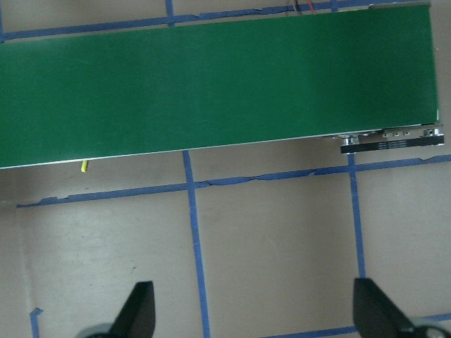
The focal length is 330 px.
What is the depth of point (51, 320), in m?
0.48
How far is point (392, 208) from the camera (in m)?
0.49
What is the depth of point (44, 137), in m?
0.40
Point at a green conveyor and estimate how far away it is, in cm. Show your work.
Position in the image: (174, 88)
Edge pixels: (208, 24), (220, 144)
Apparent size = sqrt((220 - 208)**2 + (144 - 24)**2) = 121 px
Actual size ~ 14.8 cm
Distance from the camera = focal length * actual size / apparent size = 330 * 14.8 / 121 = 40.4 cm
